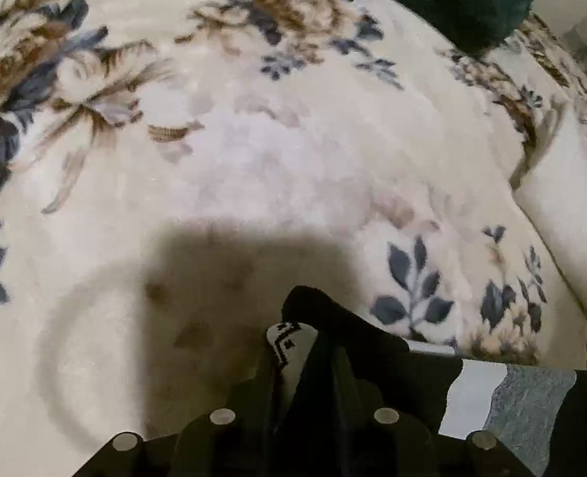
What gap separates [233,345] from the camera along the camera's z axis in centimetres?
15.2

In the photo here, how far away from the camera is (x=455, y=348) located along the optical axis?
187 millimetres

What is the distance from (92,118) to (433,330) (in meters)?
0.261

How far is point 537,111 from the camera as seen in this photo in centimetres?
34.5

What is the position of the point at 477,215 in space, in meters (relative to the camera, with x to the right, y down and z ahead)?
(0.152, -0.022, 0.233)

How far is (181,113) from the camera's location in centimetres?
18.4

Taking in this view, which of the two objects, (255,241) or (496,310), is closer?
(255,241)

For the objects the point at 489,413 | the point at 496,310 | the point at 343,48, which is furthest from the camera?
the point at 343,48

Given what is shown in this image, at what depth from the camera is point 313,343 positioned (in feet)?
0.382

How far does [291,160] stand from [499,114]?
281 mm

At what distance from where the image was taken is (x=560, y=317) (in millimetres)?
238

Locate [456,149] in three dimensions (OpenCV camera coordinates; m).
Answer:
(0.144, -0.082, 0.251)

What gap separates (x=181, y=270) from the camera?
6.17 inches

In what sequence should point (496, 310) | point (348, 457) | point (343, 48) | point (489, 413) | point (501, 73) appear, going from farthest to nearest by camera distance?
1. point (501, 73)
2. point (343, 48)
3. point (496, 310)
4. point (489, 413)
5. point (348, 457)

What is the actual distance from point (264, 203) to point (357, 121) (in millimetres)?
101

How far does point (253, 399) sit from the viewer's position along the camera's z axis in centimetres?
7.7

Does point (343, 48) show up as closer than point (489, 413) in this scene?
No

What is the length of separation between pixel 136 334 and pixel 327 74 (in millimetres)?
225

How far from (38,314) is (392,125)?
0.270m

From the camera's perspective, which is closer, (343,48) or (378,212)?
(378,212)

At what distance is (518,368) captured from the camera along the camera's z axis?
0.555 ft

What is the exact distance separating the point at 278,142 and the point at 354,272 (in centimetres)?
9.4

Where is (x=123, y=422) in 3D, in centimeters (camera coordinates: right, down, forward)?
(-8.6, 8.9, 12.3)
